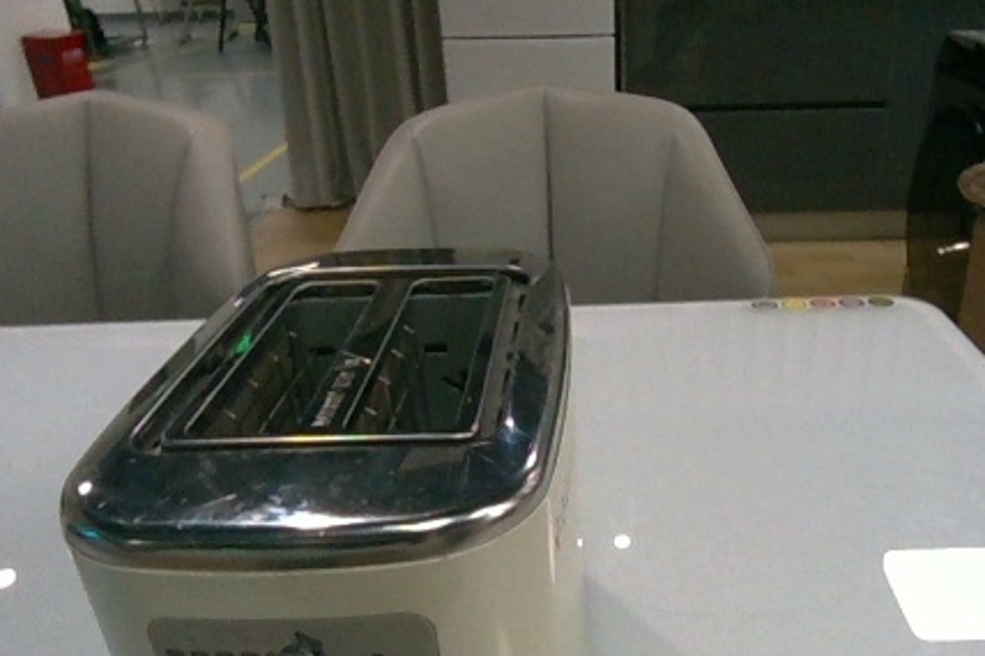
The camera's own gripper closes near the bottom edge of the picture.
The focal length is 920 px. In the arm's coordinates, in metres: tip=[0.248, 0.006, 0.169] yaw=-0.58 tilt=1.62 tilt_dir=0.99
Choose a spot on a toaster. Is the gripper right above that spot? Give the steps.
Toaster: at (344, 548)
Spot straight below the gripper: below the image
Error right in the image ≈ -0.076 m
Error up in the image ≈ 0.126 m
Image right, in the arm's axes = (cos(yaw), sin(yaw)) = (cos(-0.58), sin(-0.58)) = (0.836, -0.548)
Image up, in the arm's axes = (-sin(yaw), cos(yaw)) = (0.548, 0.836)
Move = error right · image right + error up · image up = -0.076 · (0.836, -0.548) + 0.126 · (0.548, 0.836) = (0.006, 0.147) m
New position = tip + move = (0.248, 0.006) + (0.006, 0.147) = (0.254, 0.153) m
Length of the move = √(0.006² + 0.147²) = 0.147 m
Lined up (within 0.02 m)? 0.147 ≥ 0.02, so no
